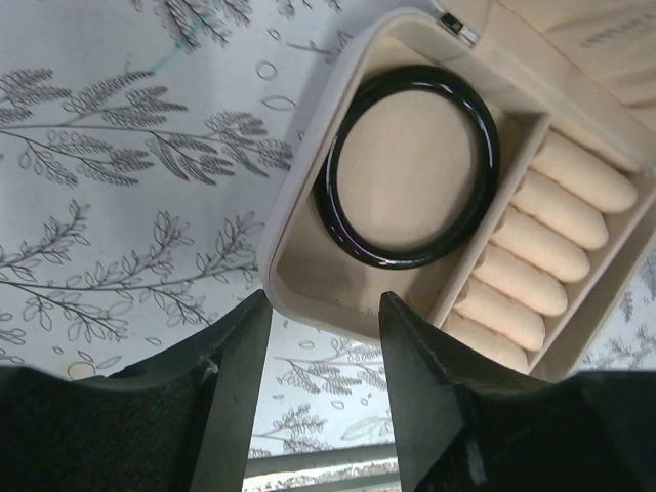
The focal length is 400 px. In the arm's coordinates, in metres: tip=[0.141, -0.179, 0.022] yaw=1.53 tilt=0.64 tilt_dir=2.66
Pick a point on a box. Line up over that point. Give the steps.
Box: pixel (315, 284)
Spot straight below the gripper: (312, 290)
Gap right in the image ≈ 0.002 m
Gap up in the image ≈ 0.002 m
Image right, in the arm's axes = (cos(yaw), sin(yaw)) = (cos(1.53), sin(1.53)) = (0.041, 0.999)
Image up, in the arm's axes = (-sin(yaw), cos(yaw)) = (-0.999, 0.041)
Move = gap right × image right + gap up × image up = 0.002 × (0.041, 0.999) + 0.002 × (-0.999, 0.041) = (-0.002, 0.002) m
Target = tip + move = (0.141, -0.179) + (-0.002, 0.002) = (0.139, -0.177) m
Distance to move = √((-0.002)² + 0.002²) = 0.003 m
Lined up before the move (within 0.02 m)? 0.003 < 0.02, so yes
